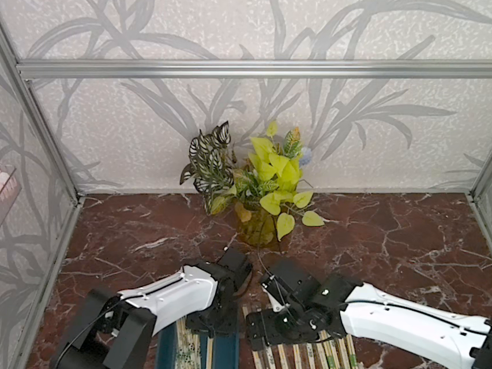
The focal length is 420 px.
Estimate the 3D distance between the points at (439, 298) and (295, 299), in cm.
52.5
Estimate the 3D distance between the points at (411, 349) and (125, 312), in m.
0.366
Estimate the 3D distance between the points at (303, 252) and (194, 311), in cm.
49.4
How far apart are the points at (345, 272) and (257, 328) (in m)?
0.378
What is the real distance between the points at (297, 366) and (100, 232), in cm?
63.0
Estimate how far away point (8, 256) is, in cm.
96.7
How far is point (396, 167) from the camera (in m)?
1.215
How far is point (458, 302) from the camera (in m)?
1.004
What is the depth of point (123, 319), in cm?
53.7
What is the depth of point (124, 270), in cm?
106.3
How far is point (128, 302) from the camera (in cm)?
53.2
